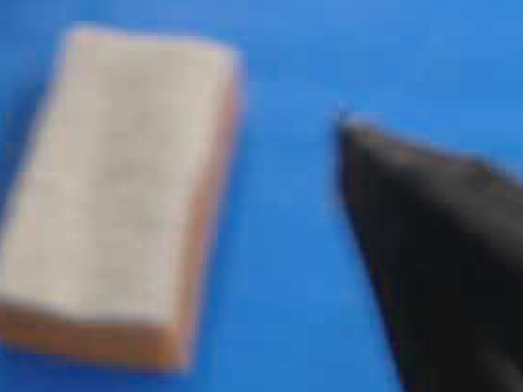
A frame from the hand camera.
- Estimate the distance from the camera to the sponge at [118, 194]. Reply in plain English.
- About 33.5 cm from the camera.
- Teleop here, how wide is the sponge at [118, 194] so I can set the jaws? Reply in plain English.
- My estimate is 6.2 cm.
- The sponge at [118, 194] — how long is it? Reply in plain English.
- Probably 10.1 cm.
